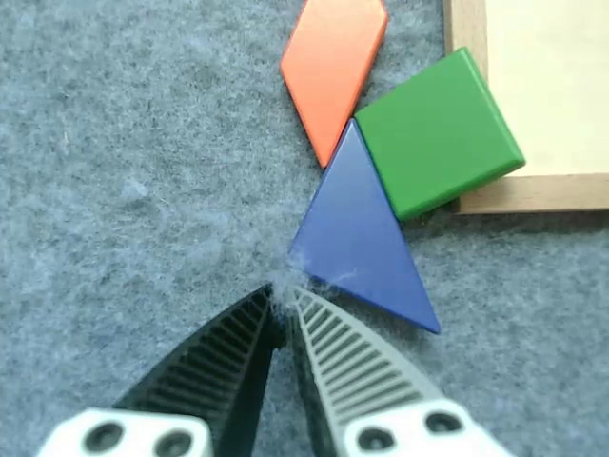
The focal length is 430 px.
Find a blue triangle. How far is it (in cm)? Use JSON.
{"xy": [362, 248], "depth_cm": 12.0}
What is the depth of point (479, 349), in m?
0.13
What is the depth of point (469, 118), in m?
0.11
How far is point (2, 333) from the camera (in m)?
0.14
